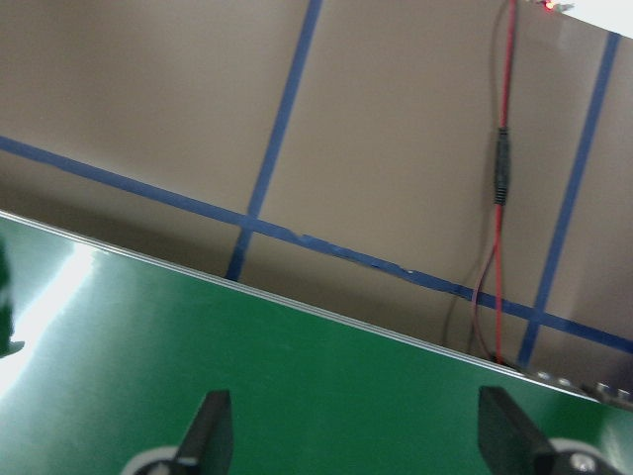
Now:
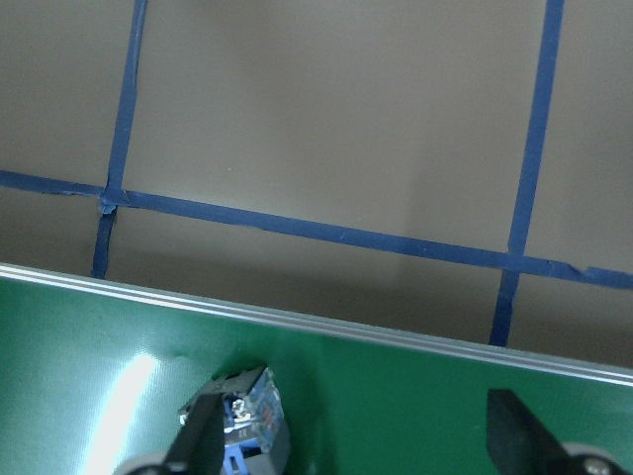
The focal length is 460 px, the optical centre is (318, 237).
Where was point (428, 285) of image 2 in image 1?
[184, 231]
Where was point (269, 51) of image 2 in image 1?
[89, 36]
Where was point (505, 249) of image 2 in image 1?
[244, 212]
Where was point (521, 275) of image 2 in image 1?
[253, 233]
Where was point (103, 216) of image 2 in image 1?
out of view
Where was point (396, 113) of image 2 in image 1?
[178, 99]
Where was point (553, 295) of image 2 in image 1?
[275, 251]
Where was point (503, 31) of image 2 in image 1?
[265, 53]
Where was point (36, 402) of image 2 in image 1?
out of view
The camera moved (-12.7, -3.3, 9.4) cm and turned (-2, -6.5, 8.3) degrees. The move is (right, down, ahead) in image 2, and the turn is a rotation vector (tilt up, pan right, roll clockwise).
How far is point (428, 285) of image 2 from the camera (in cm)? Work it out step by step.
Match in image 1: (184, 231)
Lens distortion: small
With the camera's turn undone = (184, 231) rotated by (2, 6.5, -8.3) degrees = (238, 231)
Parallax in x = 238 − 428 = -190 px
Pixels from centre = 238 − 318 = -80 px
Depth = (focal length × move right − pixels from centre × move ahead) ÷ parallax = (460 × (-12.7) − (-80) × 9.4) ÷ (-190) = (-5842 − (-752)) ÷ (-190) = -5090 ÷ (-190) = 26.8 cm
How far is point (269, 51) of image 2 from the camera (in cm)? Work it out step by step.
Match in image 1: (89, 36)
Lens distortion: small
With the camera's turn undone = (89, 36) rotated by (2, 6.5, -8.3) degrees = (122, 58)
Parallax in x = 122 − 269 = -147 px
Pixels from centre = 122 − 318 = -196 px
Depth = (focal length × move right − pixels from centre × move ahead) ÷ parallax = (460 × (-12.7) − (-196) × 9.4) ÷ (-147) = (-5842 − (-1842.4)) ÷ (-147) = -3999.6 ÷ (-147) = 27.2 cm
